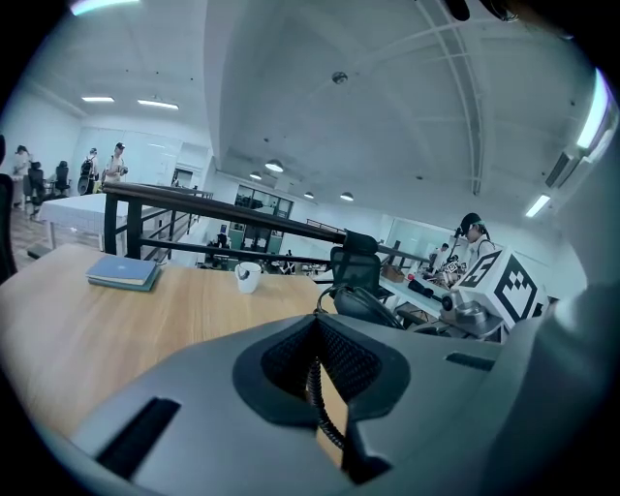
Input: Checking: how far is pixel (304, 116) from pixel (387, 231)?
[1] 4.8 m
[2] 8.8 m
Output: 1
Input: Please report the distance between the lens and pixel (359, 161).
[1] 17.5 m
[2] 1.7 m
[3] 8.0 m
[4] 3.7 m
Output: 4
Input: Tell me how far it is between pixel (237, 244) and pixel (359, 161).
[1] 24.1 m
[2] 2.8 m
[3] 5.7 m
[4] 11.7 m
Output: 3
Input: If you measured straight from pixel (236, 232) to pixel (369, 222) with a ruler, what would you get?
[1] 1.2 m
[2] 3.4 m
[3] 5.7 m
[4] 2.0 m
Output: 3
Input: Find the distance between pixel (387, 231) and the camera.
[1] 5.4 m
[2] 8.0 m
Output: 1
Input: How far into the scene is pixel (236, 232), counting from the camera?
[1] 6.0 m
[2] 4.1 m
Output: 1
